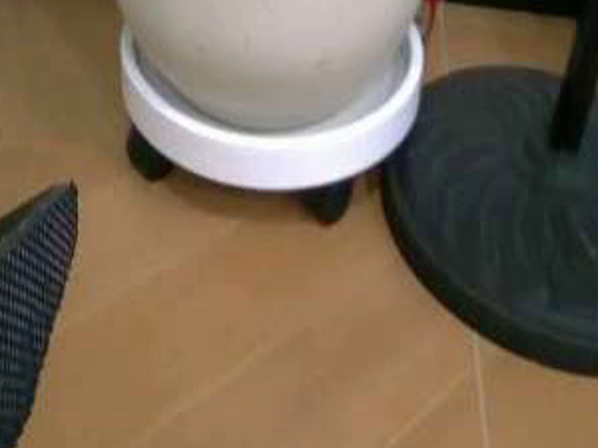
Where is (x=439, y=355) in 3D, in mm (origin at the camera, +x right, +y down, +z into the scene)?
(147, 103, 683)

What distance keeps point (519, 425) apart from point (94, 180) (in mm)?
544

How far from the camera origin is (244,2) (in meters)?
0.619

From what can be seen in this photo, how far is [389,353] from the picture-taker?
0.682 metres

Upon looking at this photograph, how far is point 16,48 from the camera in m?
0.998

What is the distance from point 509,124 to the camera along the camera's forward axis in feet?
2.736

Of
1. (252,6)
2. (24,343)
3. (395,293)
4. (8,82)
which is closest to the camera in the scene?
(24,343)

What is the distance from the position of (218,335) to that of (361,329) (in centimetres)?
15.4

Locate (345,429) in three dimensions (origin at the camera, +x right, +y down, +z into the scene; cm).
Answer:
(4.5, 14.7, 62.5)

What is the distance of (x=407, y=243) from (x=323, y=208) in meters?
0.106

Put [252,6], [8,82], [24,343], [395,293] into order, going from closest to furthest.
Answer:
[24,343], [252,6], [395,293], [8,82]

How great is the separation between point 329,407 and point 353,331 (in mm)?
81

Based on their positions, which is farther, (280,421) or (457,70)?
(457,70)

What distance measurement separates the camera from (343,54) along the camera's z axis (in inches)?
26.53

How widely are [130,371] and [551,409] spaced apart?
0.422 metres

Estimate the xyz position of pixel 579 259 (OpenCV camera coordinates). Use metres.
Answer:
(0.305, 0.029, 0.707)

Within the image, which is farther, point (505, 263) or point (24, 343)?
point (505, 263)

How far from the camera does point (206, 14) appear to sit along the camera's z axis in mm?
634

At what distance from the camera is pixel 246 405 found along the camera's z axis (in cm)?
63.5

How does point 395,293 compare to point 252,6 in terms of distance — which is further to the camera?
point 395,293

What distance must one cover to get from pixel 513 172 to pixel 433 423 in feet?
0.899

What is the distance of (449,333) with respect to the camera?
2.300 feet

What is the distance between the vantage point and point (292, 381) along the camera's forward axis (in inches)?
25.78
